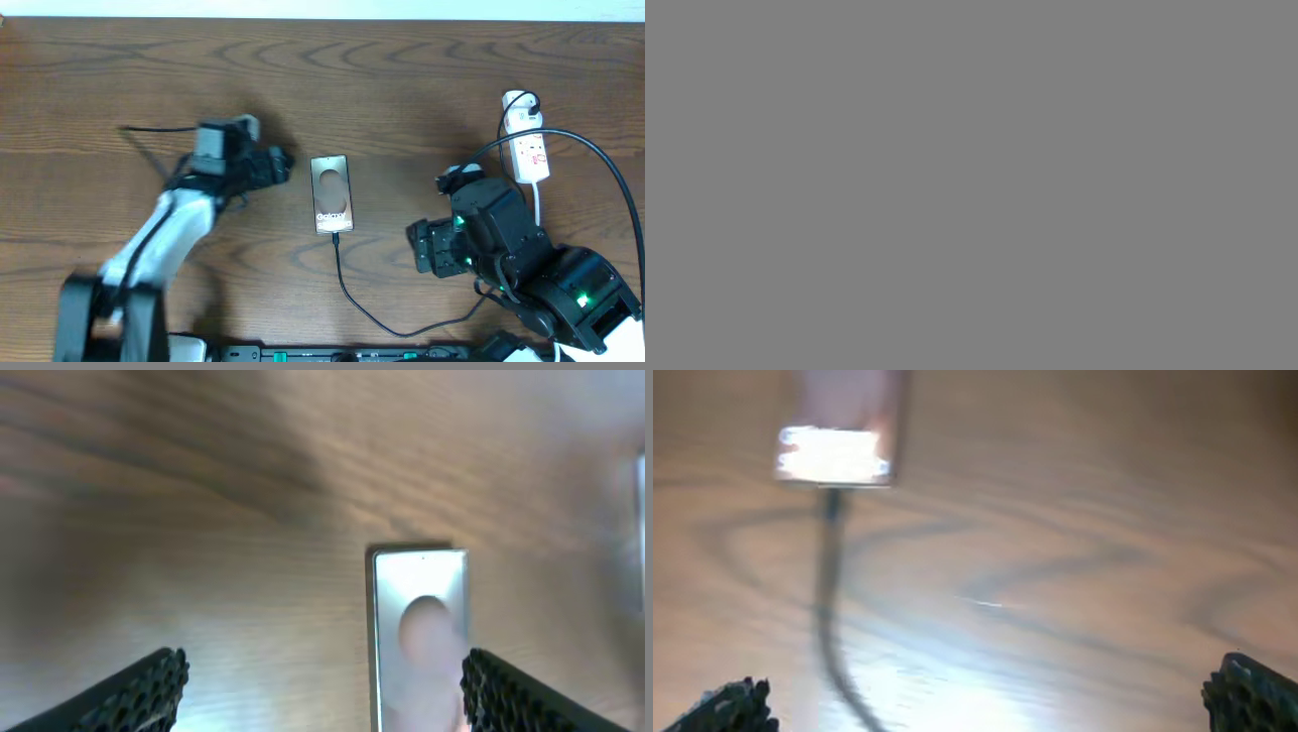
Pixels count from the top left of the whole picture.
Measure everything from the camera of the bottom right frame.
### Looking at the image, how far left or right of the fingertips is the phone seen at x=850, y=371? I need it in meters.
Just about 0.084 m left.

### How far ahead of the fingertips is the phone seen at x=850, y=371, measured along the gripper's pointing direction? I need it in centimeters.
About 30.0 cm.

